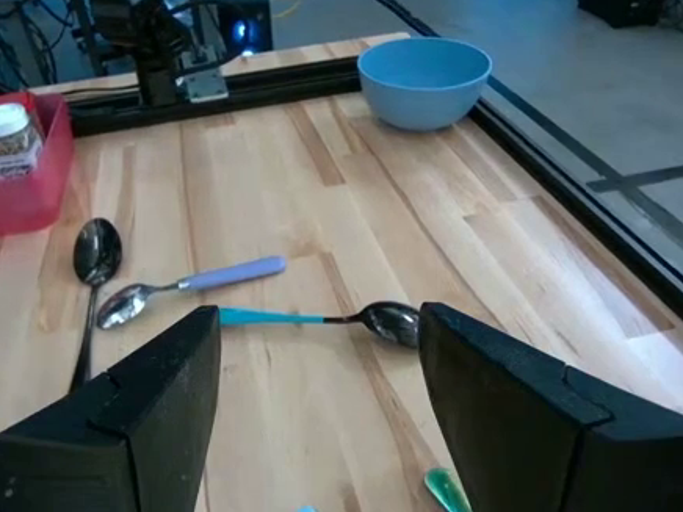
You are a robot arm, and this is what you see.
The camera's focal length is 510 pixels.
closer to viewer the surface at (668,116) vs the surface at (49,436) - the surface at (49,436)
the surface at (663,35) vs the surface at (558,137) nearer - the surface at (558,137)
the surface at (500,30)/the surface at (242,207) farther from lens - the surface at (500,30)
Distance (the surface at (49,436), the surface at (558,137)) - 2.5 m
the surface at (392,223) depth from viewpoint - 0.5 m
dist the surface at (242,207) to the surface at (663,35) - 3.5 m
